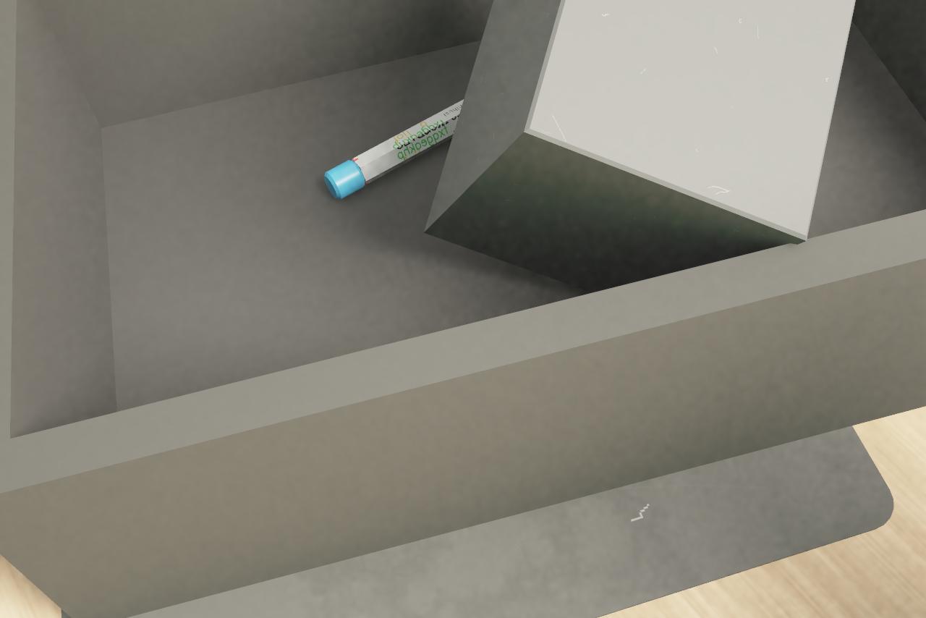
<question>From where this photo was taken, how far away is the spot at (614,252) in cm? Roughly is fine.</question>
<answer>The distance from the camera to the spot at (614,252) is 28 cm.</answer>
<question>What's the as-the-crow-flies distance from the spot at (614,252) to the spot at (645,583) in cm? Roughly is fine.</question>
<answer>The direct distance between the spot at (614,252) and the spot at (645,583) works out to 9 cm.</answer>
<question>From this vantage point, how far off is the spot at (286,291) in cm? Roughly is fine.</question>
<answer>The spot at (286,291) is at a depth of 33 cm.</answer>
